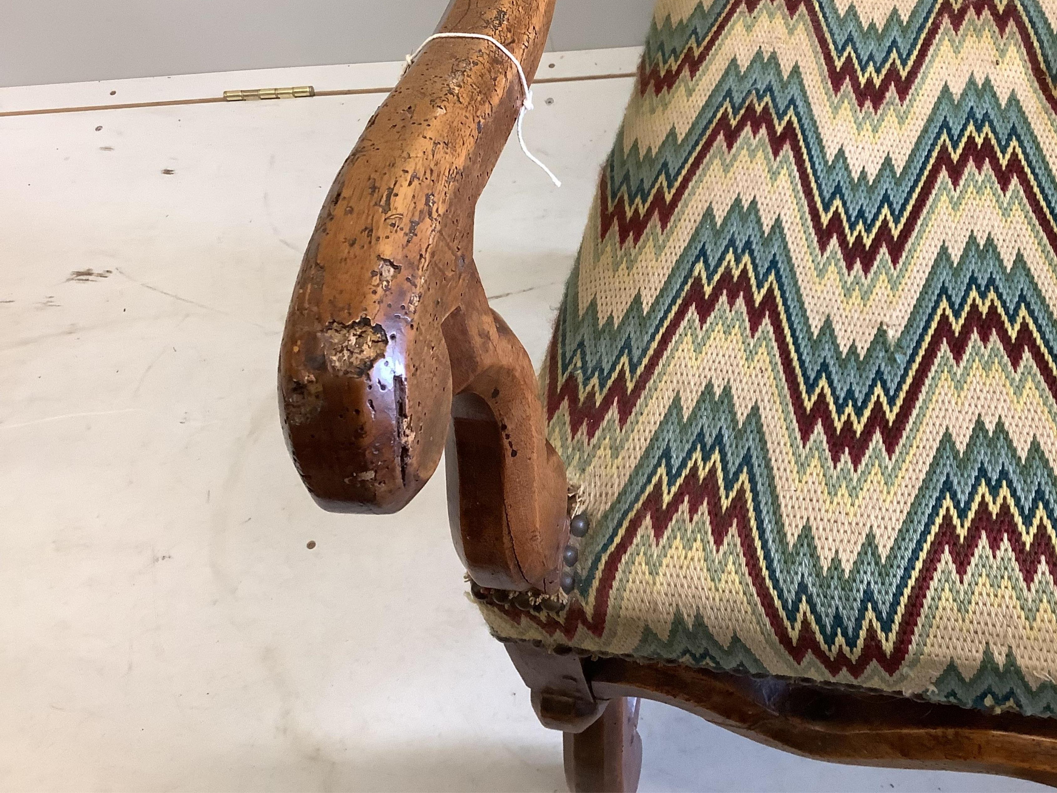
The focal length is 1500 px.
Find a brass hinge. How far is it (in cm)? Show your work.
Position in the image: (268, 93)
Opposite edges: (223, 96), (315, 90)
Size in the image = sqrt((315 - 223)^2 + (96 - 90)^2) = 92 px
True size: about 7.5 cm
Distance = focal length * true size / size in the image = 1500 * 7.5 / 92 = 122.3 cm
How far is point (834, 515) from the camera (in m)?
0.57
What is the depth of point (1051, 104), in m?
0.66
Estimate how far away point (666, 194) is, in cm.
64.7
